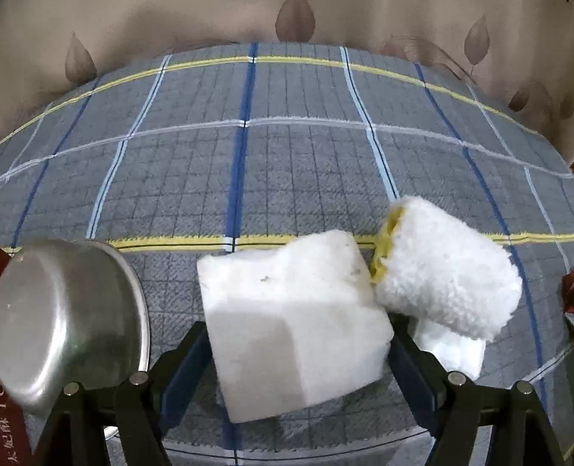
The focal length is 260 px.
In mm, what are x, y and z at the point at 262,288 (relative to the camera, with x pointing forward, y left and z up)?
(96, 9, -21)

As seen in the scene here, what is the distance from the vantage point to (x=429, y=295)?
0.262 feet

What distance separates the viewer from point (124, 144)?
7.12 inches

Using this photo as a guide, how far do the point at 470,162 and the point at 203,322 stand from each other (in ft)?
0.819

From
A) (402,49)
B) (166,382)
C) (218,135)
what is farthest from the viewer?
(402,49)

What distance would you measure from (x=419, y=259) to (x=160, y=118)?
225 mm

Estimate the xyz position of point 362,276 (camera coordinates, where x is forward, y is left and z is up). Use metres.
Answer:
(0.100, -0.030, -0.017)

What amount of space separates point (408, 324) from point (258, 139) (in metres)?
0.156

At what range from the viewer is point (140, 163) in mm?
169

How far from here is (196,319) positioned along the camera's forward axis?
117mm

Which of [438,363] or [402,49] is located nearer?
[438,363]

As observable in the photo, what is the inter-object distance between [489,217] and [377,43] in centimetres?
25.5

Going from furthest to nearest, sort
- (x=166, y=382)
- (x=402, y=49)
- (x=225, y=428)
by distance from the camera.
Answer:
(x=402, y=49)
(x=225, y=428)
(x=166, y=382)

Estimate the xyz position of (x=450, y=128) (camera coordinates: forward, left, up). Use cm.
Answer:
(21.9, -17.0, 11.5)

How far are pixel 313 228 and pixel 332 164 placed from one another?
55 mm

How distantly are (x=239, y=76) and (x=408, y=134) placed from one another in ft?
0.562

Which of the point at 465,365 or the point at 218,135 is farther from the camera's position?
the point at 218,135

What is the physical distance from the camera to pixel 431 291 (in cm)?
8.0

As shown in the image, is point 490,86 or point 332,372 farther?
point 490,86

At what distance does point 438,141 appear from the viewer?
0.203 metres

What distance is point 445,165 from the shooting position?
0.610 feet

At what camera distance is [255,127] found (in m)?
0.190

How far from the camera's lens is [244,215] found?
0.489ft
